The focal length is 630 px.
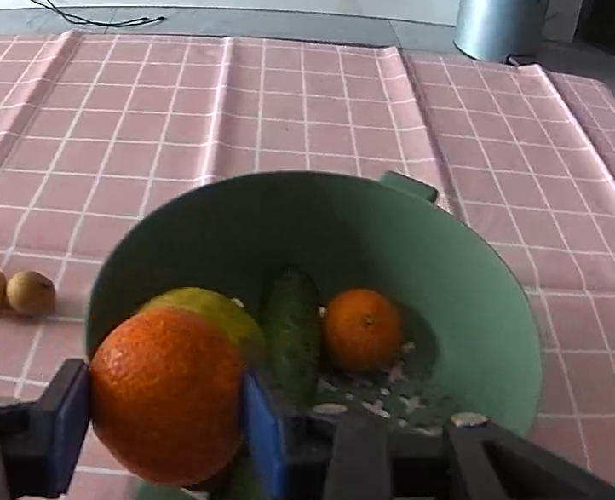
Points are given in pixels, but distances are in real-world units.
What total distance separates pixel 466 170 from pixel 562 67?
141.8cm

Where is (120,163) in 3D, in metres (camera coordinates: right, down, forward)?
(-0.137, -0.064, 0.453)

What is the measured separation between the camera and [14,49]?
58.2 centimetres

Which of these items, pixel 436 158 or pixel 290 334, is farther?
pixel 436 158

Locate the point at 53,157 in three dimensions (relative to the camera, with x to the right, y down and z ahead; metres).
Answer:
(-0.190, -0.070, 0.450)

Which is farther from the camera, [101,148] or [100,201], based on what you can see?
[101,148]

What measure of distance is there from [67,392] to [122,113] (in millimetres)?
427

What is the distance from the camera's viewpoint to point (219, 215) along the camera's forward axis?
0.319 m

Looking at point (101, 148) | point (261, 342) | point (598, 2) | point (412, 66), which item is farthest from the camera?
point (598, 2)

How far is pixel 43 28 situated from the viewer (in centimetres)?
154.3

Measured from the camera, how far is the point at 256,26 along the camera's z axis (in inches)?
64.47

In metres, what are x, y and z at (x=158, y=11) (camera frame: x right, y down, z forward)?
(-0.399, -0.667, 1.659)

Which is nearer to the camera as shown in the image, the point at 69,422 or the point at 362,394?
the point at 69,422

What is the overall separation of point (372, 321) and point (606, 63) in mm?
1819

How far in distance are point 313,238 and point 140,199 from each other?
14.4 centimetres

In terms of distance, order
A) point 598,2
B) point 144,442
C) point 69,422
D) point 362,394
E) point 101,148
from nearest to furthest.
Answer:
point 69,422, point 144,442, point 362,394, point 101,148, point 598,2

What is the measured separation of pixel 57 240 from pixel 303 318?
0.175m

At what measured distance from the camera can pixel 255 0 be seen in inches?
66.71

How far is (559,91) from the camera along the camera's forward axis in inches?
24.59

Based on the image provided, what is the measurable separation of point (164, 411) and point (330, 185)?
0.219 m

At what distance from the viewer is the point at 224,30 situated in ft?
5.253

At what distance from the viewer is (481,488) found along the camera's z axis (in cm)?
7.6

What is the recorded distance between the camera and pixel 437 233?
32.0 centimetres
